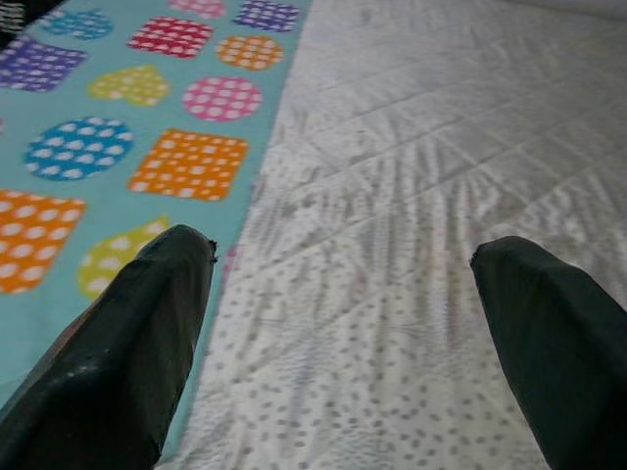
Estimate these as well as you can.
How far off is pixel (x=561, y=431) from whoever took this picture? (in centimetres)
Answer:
7.0 cm
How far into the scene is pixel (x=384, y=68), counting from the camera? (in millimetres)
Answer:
790 mm
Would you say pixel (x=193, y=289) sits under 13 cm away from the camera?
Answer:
Yes
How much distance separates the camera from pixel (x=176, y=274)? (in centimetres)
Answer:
7.6 cm
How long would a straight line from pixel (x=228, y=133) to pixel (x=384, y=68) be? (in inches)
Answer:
14.4 in
